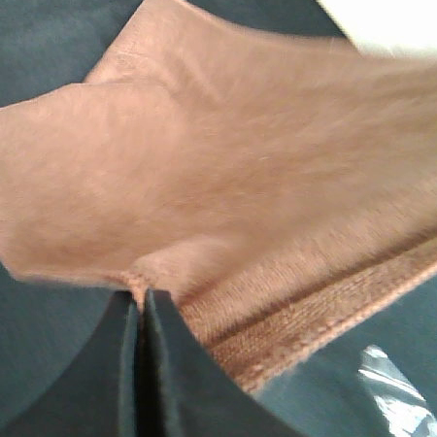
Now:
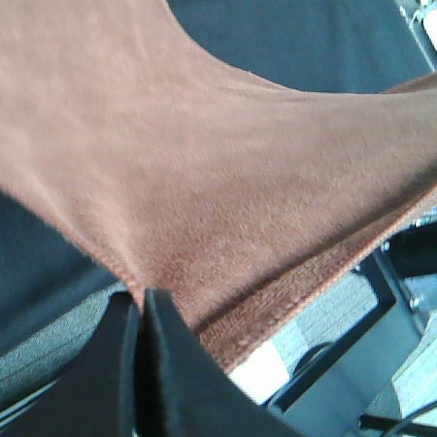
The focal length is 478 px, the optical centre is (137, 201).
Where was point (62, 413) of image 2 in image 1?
on the gripper
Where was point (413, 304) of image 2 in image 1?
out of view
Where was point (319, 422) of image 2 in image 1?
out of view
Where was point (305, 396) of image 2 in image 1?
out of view
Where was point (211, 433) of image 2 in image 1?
on the gripper
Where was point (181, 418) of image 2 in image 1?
on the gripper
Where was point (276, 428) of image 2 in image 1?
on the gripper
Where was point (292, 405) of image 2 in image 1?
out of view
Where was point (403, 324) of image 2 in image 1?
out of view
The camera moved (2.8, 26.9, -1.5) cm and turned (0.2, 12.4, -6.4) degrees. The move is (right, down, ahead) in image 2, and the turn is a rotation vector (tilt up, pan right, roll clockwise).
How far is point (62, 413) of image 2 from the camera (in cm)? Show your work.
In image 1: it moves with the camera, so can't triangulate
Depth ≈ 6.8 cm
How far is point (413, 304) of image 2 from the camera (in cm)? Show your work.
In image 1: out of view, so can't triangulate
Depth ≈ 55.4 cm
